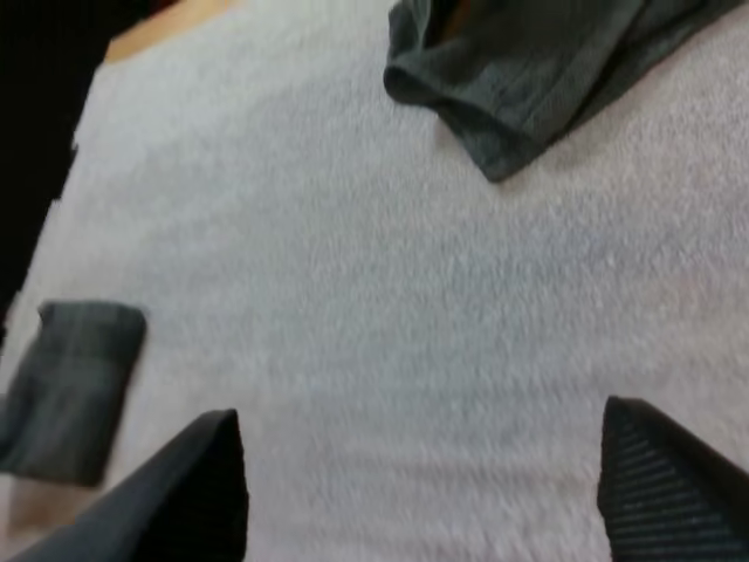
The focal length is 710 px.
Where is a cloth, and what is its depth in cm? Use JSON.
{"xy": [61, 410], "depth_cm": 56.9}
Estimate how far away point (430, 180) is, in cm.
45.8
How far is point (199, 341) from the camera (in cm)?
55.2
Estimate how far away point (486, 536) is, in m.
0.348
